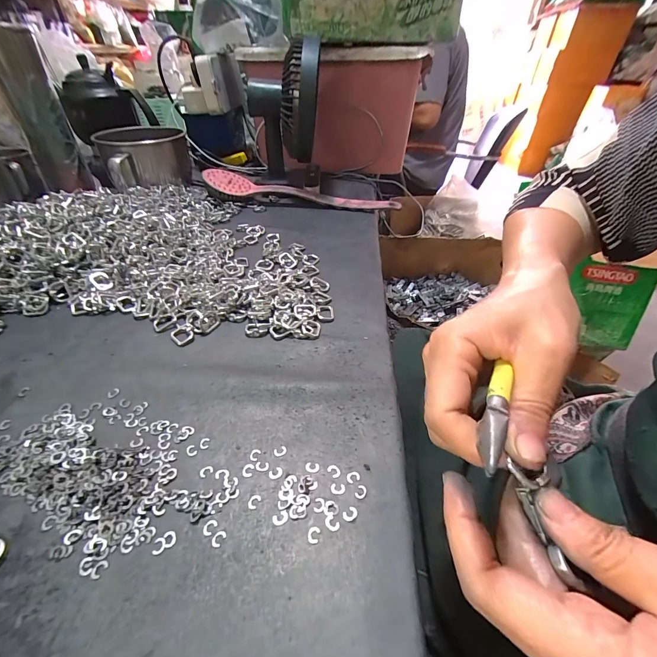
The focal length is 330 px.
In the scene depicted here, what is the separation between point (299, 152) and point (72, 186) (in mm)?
367

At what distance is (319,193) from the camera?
54.5 cm

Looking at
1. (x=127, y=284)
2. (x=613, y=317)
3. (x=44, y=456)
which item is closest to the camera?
(x=44, y=456)

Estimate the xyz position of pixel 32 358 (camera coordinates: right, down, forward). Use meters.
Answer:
(-0.253, 0.026, 0.280)

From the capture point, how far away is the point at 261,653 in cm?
14.1

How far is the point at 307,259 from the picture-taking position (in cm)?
40.8

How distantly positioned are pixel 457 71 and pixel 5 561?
5.298 ft

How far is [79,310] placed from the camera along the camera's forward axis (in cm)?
32.6

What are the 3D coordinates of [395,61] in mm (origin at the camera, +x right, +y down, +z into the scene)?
(114, -459, 575)

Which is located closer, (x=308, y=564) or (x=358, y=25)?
(x=308, y=564)

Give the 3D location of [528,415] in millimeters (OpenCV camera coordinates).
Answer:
(90, 39, 150)

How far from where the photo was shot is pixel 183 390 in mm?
247

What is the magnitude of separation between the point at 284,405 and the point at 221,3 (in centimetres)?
67.6

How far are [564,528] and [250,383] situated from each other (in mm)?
196

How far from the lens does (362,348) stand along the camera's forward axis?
0.290 metres

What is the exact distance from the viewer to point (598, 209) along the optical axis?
0.276 metres

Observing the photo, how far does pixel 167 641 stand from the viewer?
0.143 metres

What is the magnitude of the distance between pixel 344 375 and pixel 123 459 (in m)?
0.159

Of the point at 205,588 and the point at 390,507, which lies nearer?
the point at 205,588

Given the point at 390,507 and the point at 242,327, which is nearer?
the point at 390,507

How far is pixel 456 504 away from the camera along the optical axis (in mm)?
148

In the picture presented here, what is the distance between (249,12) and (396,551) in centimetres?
73.3

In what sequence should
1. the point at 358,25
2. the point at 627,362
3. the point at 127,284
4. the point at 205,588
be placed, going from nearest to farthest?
1. the point at 205,588
2. the point at 127,284
3. the point at 358,25
4. the point at 627,362
